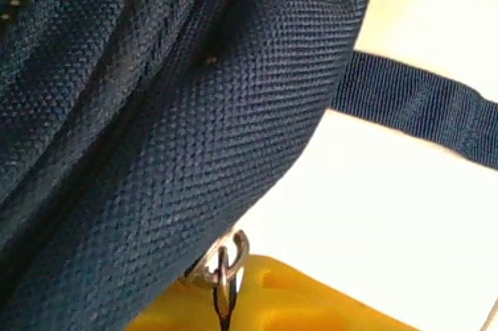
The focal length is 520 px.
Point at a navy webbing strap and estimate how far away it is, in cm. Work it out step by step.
Pixel: (391, 94)
Edge pixels: (448, 148), (471, 87)
Size in pixels = √((471 - 448)² + (148 - 87)²) = 65 px
Actual size ≈ 2.4 cm
Distance = focal length × actual size / size in pixels = 520 × 2.4 / 65 = 19.2 cm
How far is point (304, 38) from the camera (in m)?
0.076
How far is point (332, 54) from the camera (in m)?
0.079
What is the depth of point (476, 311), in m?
0.182
